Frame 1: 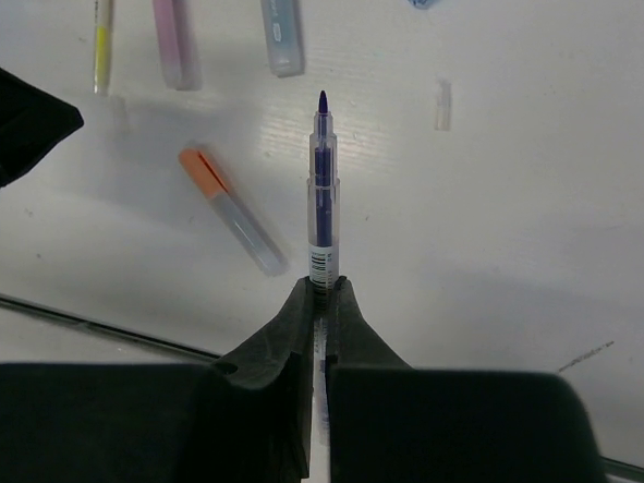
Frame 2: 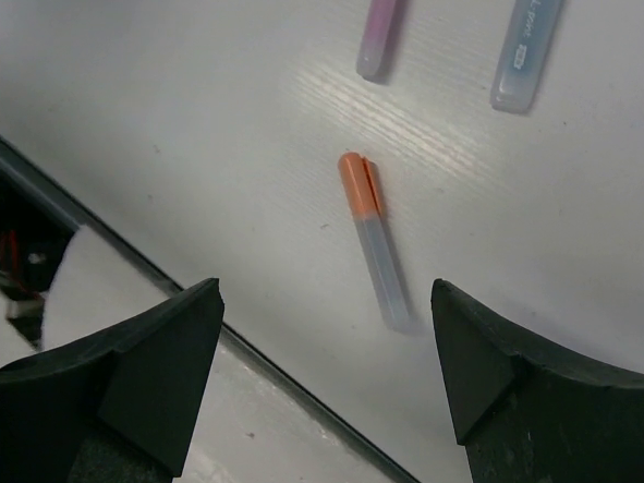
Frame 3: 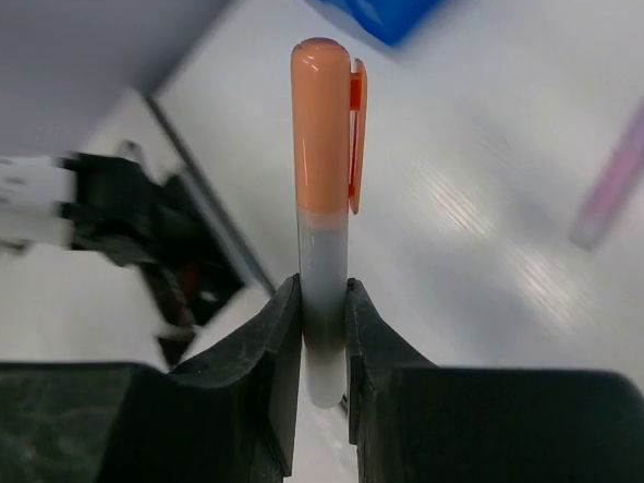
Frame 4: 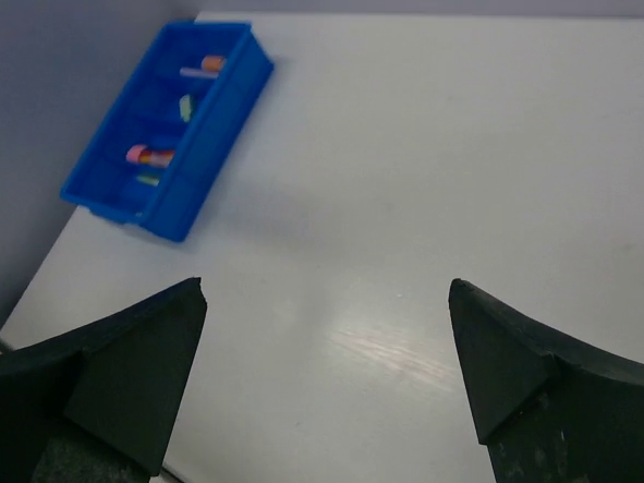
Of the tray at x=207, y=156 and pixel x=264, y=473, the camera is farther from the tray at x=207, y=156.
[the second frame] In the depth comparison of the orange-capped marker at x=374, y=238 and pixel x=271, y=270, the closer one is the orange-capped marker at x=374, y=238.
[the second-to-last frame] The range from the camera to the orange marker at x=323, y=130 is 110 mm.
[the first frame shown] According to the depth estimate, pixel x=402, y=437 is 30 mm from the camera.
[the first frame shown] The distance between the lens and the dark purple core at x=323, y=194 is 130 mm.
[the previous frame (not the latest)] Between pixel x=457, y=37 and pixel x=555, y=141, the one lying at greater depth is pixel x=457, y=37.
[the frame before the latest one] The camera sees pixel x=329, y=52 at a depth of 103 mm.
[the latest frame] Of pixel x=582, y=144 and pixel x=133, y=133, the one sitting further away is pixel x=133, y=133.
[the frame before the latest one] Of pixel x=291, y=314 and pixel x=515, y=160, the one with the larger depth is pixel x=515, y=160.
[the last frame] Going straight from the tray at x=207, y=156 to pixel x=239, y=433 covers 370 mm.
